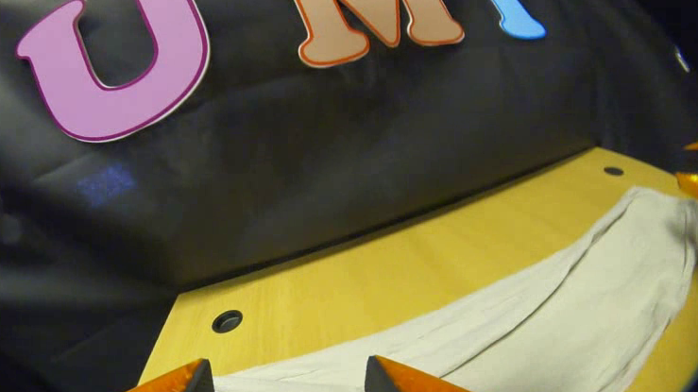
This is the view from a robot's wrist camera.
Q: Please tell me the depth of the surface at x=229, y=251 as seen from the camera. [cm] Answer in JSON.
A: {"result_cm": 43.6}
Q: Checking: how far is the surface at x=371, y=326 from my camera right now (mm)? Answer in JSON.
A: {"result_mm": 321}
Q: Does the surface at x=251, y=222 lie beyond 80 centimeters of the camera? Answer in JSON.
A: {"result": false}
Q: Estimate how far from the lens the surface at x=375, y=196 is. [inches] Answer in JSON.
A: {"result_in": 19.1}
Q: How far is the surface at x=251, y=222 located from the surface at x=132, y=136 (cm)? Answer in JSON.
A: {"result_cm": 22.6}
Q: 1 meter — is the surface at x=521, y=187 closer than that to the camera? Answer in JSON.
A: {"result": true}
